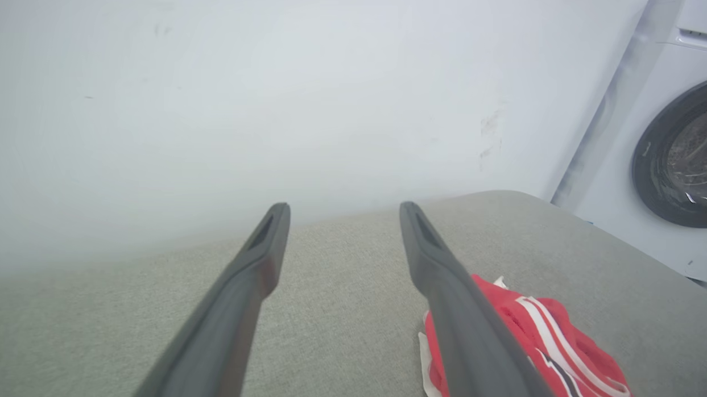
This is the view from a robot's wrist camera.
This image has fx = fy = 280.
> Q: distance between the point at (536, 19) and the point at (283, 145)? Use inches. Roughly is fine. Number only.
27
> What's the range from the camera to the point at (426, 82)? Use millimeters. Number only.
591
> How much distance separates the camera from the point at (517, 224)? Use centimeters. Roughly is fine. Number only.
49
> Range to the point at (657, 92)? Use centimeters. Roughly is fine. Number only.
82
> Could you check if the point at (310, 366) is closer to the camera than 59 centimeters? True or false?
True
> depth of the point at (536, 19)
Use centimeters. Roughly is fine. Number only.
64
